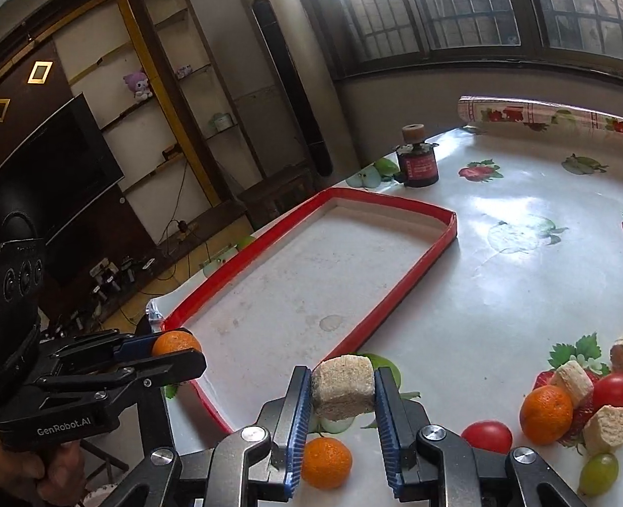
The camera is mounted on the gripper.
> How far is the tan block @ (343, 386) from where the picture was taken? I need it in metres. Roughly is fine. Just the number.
0.10
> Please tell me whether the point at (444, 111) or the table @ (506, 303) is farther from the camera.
point at (444, 111)
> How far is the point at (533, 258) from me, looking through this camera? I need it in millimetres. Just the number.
246
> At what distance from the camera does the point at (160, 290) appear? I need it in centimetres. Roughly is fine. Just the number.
171
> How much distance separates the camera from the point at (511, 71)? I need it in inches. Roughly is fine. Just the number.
38
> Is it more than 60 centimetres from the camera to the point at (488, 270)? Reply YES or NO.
NO.
